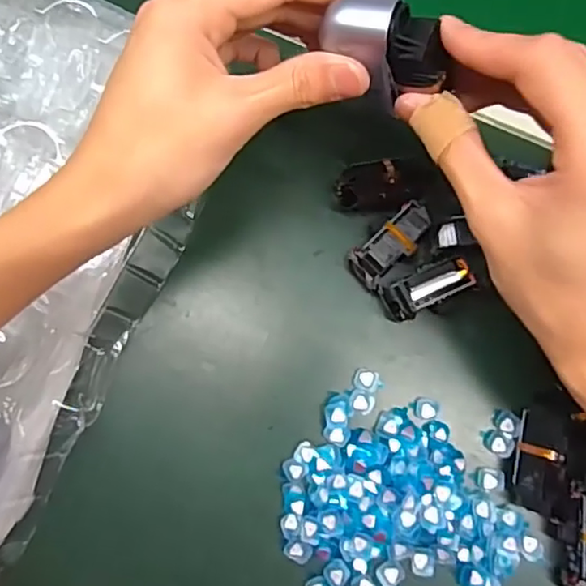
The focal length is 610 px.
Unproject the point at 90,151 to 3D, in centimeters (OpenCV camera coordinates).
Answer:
(-7.9, -5.6, 22.8)

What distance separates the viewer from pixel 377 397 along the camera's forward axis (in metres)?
0.32

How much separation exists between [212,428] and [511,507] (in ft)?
0.49

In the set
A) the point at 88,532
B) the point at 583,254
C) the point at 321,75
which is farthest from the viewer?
the point at 88,532

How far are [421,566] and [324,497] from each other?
5.5cm

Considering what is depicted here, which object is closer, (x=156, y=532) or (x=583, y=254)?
(x=583, y=254)

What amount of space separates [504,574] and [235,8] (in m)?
0.28

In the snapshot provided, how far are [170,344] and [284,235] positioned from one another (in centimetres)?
8.5

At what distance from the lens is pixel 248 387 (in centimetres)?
31.9

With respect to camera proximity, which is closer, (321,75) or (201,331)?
(321,75)

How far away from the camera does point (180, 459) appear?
0.31 m

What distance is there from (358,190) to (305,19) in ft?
0.32

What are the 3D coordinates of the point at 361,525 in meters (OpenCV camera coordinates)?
(0.031, 0.107, 0.303)

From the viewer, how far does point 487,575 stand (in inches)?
12.06

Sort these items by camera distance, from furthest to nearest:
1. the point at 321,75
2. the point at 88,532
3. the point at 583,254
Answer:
the point at 88,532 → the point at 321,75 → the point at 583,254

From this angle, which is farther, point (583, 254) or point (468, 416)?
point (468, 416)

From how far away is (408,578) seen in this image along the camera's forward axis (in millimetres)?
308

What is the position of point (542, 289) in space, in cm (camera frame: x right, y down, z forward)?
(8.8, -0.3, 22.1)

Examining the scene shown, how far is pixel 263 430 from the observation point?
31.5cm

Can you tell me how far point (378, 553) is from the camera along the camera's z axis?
0.31 meters

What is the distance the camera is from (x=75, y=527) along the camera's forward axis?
0.30m

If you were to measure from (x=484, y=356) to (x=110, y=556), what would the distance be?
0.21 metres

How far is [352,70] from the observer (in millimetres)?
223
